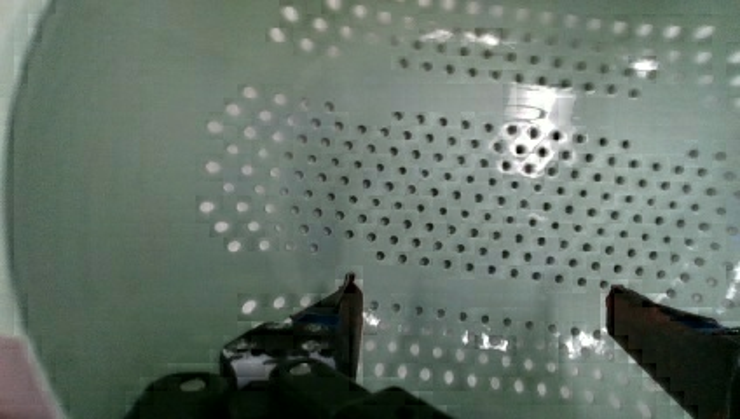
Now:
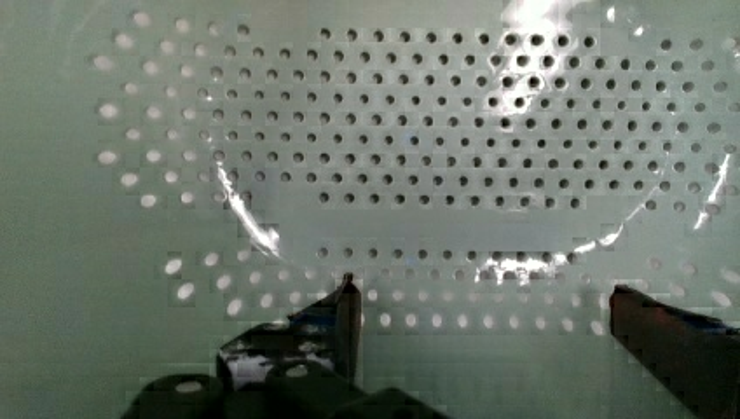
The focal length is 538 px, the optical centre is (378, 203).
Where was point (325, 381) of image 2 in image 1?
on the gripper
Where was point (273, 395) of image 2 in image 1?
on the gripper
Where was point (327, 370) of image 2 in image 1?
on the gripper
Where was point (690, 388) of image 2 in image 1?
on the gripper
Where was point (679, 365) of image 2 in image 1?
on the gripper
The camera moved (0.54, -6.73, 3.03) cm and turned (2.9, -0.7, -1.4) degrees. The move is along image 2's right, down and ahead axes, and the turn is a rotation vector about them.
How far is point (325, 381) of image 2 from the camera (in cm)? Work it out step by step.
Same point in image 1: it moves with the camera, so can't triangulate
Estimated depth ≈ 10.0 cm
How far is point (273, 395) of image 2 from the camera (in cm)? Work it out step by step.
Same point in image 1: it moves with the camera, so can't triangulate
Estimated depth ≈ 10.1 cm
